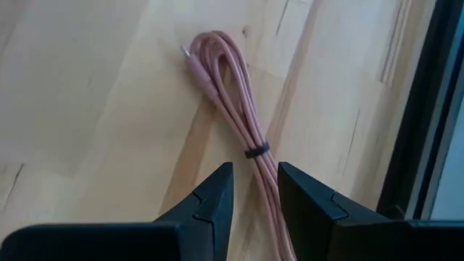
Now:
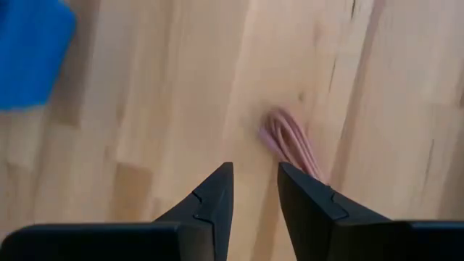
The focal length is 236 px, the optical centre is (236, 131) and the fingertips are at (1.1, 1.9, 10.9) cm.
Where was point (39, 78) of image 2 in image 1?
out of view
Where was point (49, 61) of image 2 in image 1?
out of view
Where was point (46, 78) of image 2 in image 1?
out of view
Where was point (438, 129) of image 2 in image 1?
[364, 99]
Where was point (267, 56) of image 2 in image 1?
out of view
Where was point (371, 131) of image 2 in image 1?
[311, 90]
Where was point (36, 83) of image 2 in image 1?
out of view
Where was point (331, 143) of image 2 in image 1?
[272, 94]
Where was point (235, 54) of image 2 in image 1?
out of view
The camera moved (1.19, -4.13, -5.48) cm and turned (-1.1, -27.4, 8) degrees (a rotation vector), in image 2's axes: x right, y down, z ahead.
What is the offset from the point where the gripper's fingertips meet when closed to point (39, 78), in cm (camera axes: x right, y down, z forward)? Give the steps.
In image 1: out of view, so can't triangulate
Estimated depth ≈ 19.7 cm
Right of the camera ≈ -16.7 cm
Down from the camera ≈ -4.5 cm
From the fingertips = (right, down, depth) − fingertips = (-16.7, -4.5, 19.7) − (1.1, 1.9, 10.9) = (-17.8, -6.4, 8.8) cm
Between the fingers? no
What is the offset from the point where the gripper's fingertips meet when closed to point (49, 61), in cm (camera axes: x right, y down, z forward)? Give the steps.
In image 1: out of view, so can't triangulate
Estimated depth ≈ 20.0 cm
Right of the camera ≈ -16.1 cm
Down from the camera ≈ -6.0 cm
From the fingertips = (right, down, depth) − fingertips = (-16.1, -6.0, 20.0) − (1.1, 1.9, 10.9) = (-17.2, -7.9, 9.1) cm
Between the fingers? no
